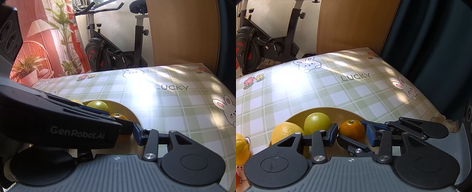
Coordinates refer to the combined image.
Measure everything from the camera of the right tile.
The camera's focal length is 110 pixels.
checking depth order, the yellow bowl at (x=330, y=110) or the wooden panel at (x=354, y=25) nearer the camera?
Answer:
the yellow bowl
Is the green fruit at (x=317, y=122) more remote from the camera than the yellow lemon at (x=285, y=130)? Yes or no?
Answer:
yes
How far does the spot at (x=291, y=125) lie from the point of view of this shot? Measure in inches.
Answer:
5.0 inches
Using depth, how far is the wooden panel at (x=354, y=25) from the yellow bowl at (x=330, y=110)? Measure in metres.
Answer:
0.384 metres
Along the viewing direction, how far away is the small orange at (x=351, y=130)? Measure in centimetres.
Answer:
13.8 centimetres
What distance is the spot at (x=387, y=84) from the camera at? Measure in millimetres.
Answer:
307 millimetres
